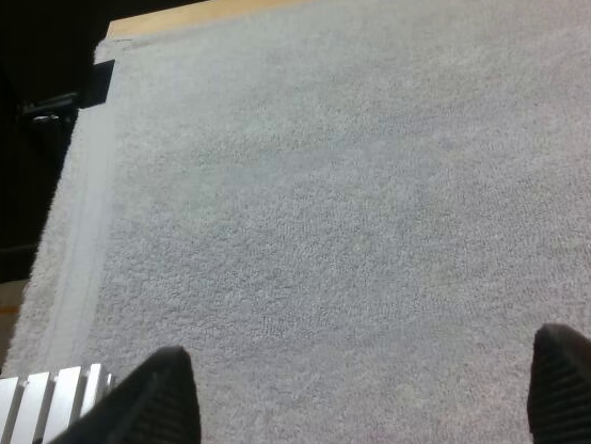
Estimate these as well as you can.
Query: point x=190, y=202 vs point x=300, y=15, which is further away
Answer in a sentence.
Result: Point x=300, y=15 is further.
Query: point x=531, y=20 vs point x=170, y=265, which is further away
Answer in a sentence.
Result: Point x=531, y=20 is further.
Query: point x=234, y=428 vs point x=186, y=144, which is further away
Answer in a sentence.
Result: Point x=186, y=144 is further.
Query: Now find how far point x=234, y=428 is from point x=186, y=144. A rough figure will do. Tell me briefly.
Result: Estimated: 28 centimetres.
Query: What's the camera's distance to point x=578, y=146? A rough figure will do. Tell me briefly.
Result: Around 46 centimetres.
